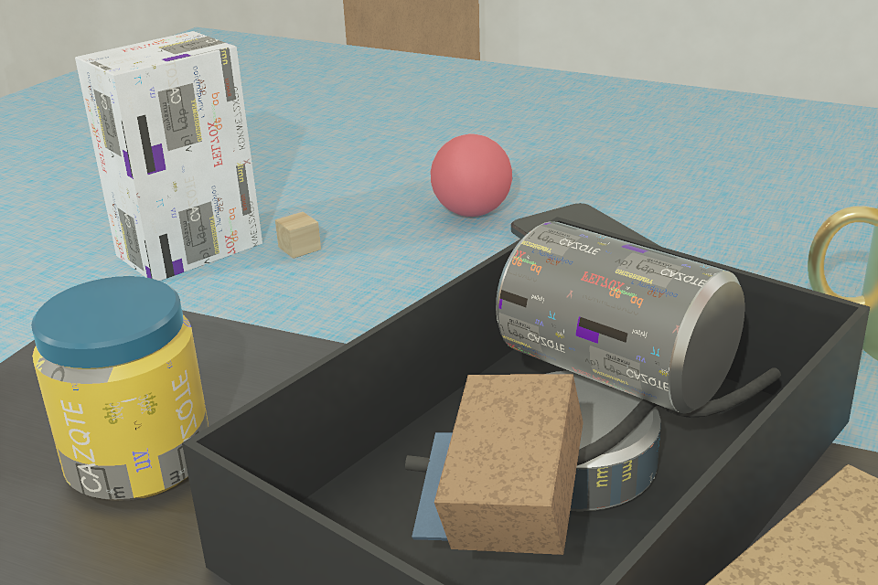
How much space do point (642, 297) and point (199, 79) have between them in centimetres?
38.9

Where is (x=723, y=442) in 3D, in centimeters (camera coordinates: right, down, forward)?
(15.7, 8.3, 57.0)

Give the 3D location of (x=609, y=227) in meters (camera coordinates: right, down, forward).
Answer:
(0.133, -0.051, 0.806)

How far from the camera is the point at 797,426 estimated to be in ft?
1.667

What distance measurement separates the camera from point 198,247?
2.571 feet

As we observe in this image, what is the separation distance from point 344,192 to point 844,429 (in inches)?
18.86

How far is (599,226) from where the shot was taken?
2.652 ft

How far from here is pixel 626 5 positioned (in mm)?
2828

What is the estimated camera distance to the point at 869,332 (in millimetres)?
644

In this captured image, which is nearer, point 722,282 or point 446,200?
point 722,282

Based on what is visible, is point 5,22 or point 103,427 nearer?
point 103,427

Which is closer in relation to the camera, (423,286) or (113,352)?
(113,352)

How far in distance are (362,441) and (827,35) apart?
102.39 inches

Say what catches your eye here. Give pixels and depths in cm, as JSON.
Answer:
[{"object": "box", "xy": [511, 464], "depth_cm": 42.9}, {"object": "can", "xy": [621, 314], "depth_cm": 50.1}]

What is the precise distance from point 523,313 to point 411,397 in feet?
0.308

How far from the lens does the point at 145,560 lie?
51.0 cm

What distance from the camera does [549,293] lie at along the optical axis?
1.724 feet

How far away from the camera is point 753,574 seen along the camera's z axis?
0.406 meters
